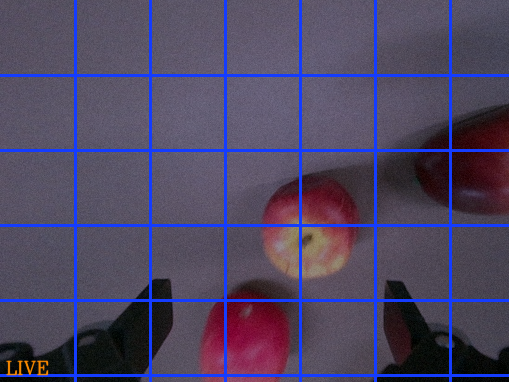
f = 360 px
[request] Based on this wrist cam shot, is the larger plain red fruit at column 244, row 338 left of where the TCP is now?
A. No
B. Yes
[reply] B
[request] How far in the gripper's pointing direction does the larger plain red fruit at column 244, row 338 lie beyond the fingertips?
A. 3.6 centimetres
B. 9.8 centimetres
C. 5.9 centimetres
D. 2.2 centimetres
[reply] B
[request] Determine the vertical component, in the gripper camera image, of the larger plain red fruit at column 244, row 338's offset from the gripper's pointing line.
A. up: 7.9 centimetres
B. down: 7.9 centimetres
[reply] B
